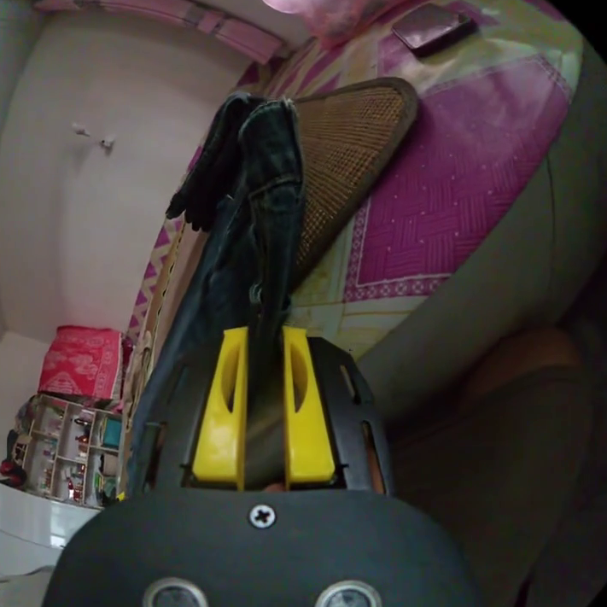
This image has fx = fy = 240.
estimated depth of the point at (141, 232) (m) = 2.32
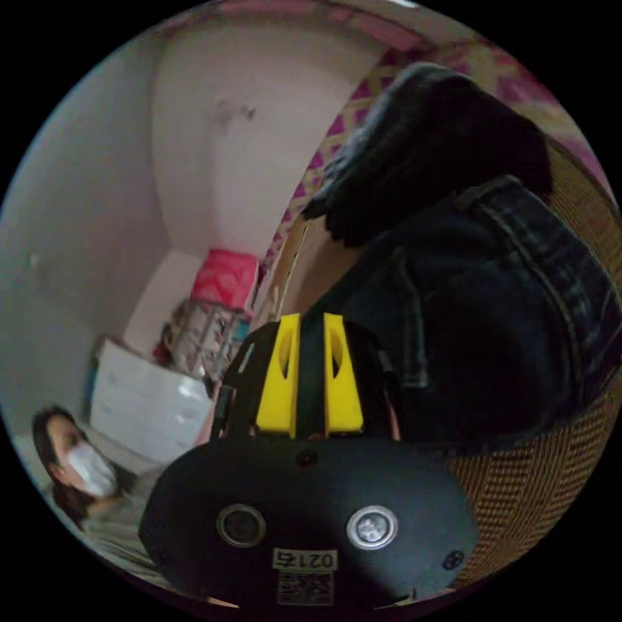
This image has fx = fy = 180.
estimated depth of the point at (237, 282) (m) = 3.36
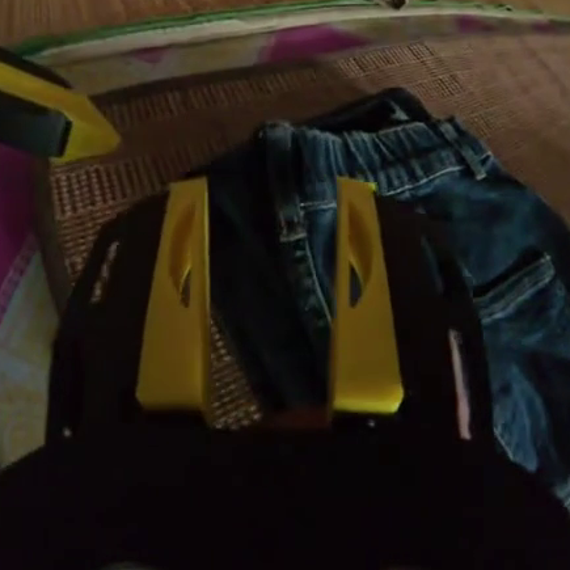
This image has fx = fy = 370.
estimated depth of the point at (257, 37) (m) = 0.43
